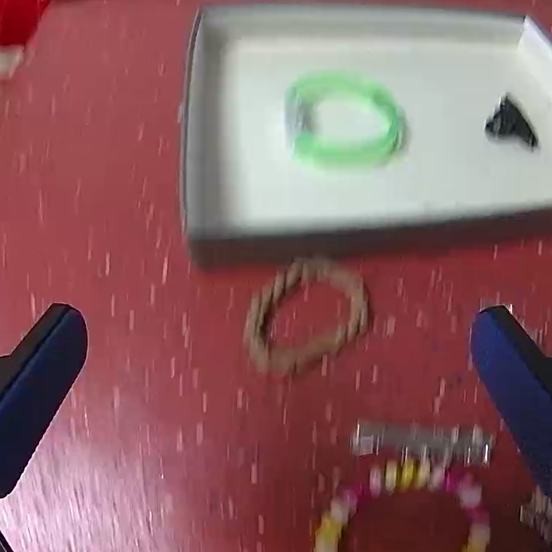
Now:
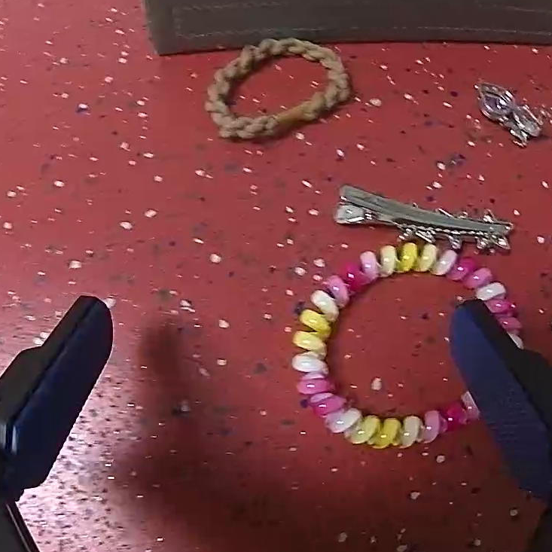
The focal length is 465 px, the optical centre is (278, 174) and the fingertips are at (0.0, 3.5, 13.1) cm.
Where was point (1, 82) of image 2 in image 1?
[48, 279]
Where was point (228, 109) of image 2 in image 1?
[263, 343]
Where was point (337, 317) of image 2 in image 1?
[347, 524]
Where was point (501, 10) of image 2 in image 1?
[511, 221]
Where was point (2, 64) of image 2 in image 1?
[47, 259]
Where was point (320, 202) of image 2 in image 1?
[339, 429]
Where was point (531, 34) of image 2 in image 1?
[537, 235]
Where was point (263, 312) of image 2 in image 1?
[290, 520]
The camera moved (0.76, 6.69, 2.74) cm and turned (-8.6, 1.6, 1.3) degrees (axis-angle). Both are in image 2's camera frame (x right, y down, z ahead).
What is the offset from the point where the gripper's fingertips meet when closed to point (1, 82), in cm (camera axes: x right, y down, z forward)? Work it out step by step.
Match in image 1: (48, 279)
Lens distortion: too large to triangulate
Depth by eye ~ 18.5 cm
Right of the camera ~ -12.9 cm
Down from the camera ~ -4.3 cm
From the fingertips = (right, down, depth) - fingertips = (-12.9, -4.3, 18.5) - (0.0, 3.5, 13.1) = (-12.9, -7.8, 5.4) cm
Between the fingers? no
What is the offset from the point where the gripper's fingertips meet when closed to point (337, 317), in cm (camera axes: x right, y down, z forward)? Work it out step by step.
Match in image 1: (347, 524)
Lens distortion: too large to triangulate
Depth by eye ~ 13.2 cm
Right of the camera ~ 1.8 cm
Down from the camera ~ 4.2 cm
From the fingertips = (right, down, depth) - fingertips = (1.8, 4.2, 13.2) - (0.0, 3.5, 13.1) = (1.8, 0.7, 0.1) cm
Between the fingers? yes
